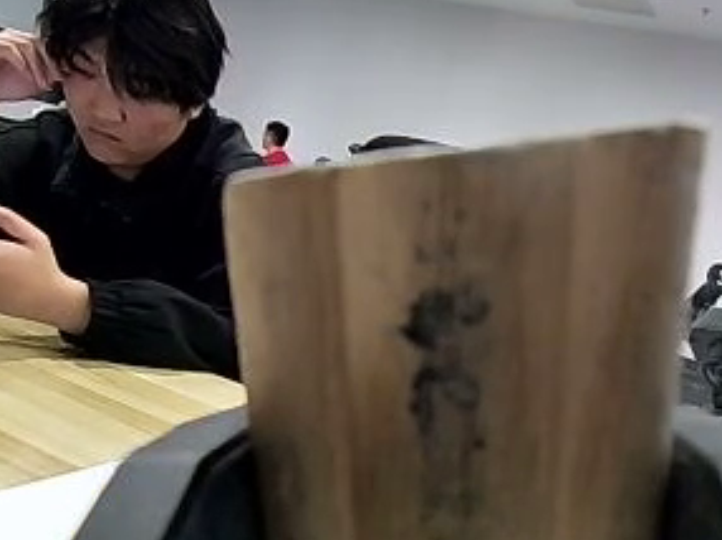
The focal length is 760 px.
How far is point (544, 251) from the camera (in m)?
0.067
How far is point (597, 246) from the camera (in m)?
0.067
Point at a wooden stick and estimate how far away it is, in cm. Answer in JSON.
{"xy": [455, 314], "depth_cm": 6.9}
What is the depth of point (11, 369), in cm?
71.5
